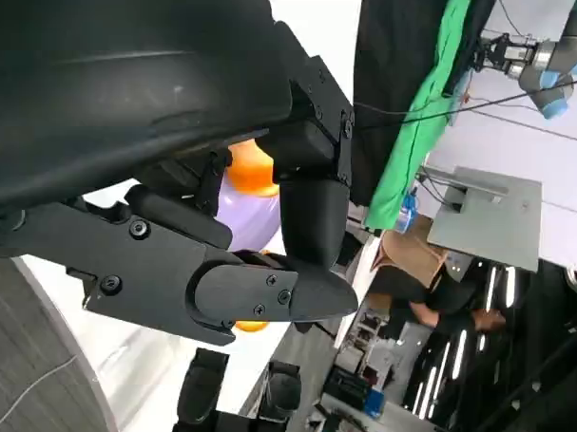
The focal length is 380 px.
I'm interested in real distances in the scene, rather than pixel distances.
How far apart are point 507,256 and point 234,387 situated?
3.333 feet

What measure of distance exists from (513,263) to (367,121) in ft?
2.413

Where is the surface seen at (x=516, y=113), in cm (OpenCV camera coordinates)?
(118.9, -53.8, 191.0)

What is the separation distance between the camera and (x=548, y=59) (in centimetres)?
99.5

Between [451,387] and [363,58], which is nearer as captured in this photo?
[363,58]

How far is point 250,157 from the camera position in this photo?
31.5 cm

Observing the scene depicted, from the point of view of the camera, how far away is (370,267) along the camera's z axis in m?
1.360

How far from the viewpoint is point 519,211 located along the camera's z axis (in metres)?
1.370

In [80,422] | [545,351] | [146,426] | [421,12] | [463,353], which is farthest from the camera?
[463,353]

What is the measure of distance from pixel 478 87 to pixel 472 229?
0.984 meters

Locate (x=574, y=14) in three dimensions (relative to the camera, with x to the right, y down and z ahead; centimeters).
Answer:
(73.4, -52.0, 93.6)

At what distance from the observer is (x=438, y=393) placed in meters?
5.101

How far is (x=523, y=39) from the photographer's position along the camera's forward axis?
3.384 feet

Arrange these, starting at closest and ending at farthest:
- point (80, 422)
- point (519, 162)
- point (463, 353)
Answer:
point (80, 422)
point (519, 162)
point (463, 353)

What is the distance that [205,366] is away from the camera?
24.6 cm

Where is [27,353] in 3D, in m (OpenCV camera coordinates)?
(-0.736, 0.390, 1.058)

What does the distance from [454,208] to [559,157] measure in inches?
38.63

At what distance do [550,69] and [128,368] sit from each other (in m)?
1.234

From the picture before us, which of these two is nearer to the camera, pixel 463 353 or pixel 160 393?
pixel 160 393

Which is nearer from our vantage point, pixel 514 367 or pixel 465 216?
pixel 465 216

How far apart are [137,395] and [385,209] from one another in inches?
29.89

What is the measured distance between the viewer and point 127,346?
30.4 cm

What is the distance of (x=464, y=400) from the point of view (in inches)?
187.66
